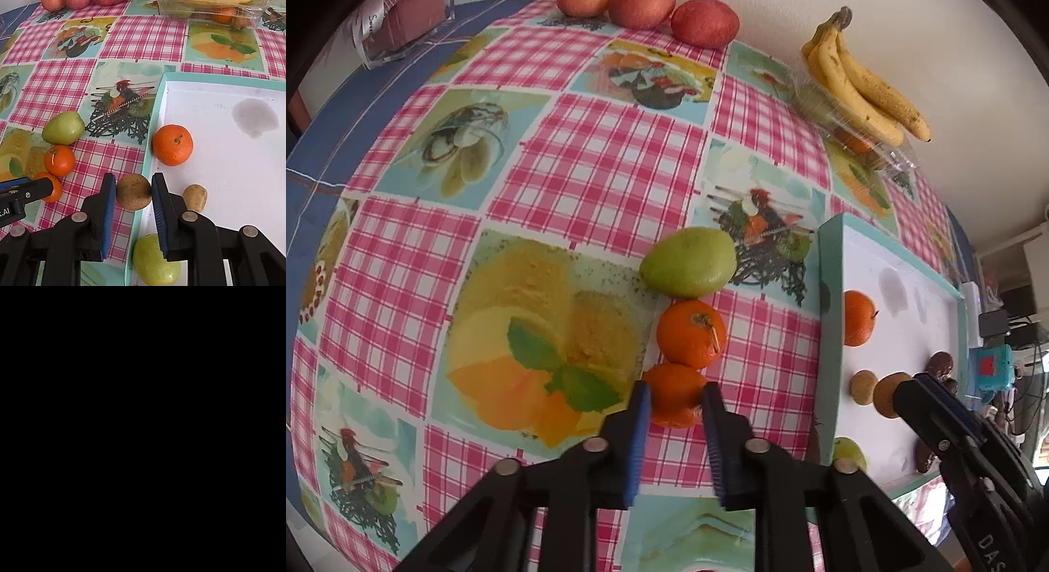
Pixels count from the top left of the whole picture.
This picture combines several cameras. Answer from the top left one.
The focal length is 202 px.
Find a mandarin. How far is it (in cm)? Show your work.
Pixel: (173, 145)
Endpoints: (151, 145), (193, 145)
Apparent span = 193 - 151 = 42 px
Real span ≈ 3.9 cm
Depth = focal length · real span / apparent span = 202 · 3.9 / 42 = 18.8 cm
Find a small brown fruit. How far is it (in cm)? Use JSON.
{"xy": [195, 197], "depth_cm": 16.1}
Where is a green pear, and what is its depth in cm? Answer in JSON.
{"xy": [155, 261], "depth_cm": 13.4}
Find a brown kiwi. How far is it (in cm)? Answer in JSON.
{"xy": [133, 192], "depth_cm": 11.8}
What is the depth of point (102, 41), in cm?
30.6
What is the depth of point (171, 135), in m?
0.178
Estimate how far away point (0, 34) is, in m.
0.448
